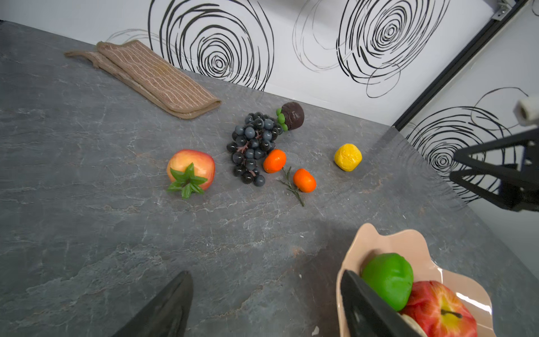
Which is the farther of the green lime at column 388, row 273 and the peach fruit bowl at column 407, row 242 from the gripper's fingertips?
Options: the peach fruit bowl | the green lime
the peach fruit bowl

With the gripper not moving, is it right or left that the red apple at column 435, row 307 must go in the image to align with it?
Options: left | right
left

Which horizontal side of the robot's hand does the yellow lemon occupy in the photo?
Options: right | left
right

